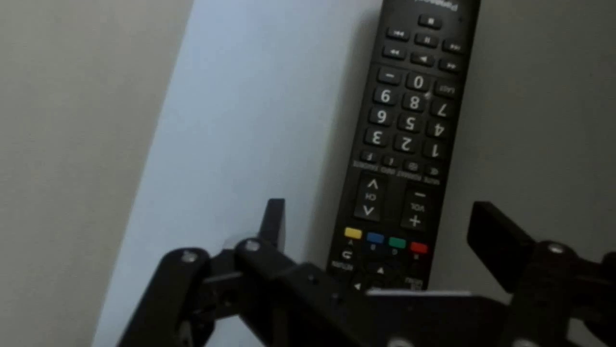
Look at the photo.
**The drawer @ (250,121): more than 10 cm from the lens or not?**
Yes.

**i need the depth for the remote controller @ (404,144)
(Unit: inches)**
Roughly 6.7 in.

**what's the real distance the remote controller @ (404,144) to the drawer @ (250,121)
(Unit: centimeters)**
Roughly 8.4 cm.

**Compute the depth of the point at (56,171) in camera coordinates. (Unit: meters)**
Roughly 0.186 m.

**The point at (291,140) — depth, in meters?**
Roughly 0.197 m.

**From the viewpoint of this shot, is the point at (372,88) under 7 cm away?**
No.

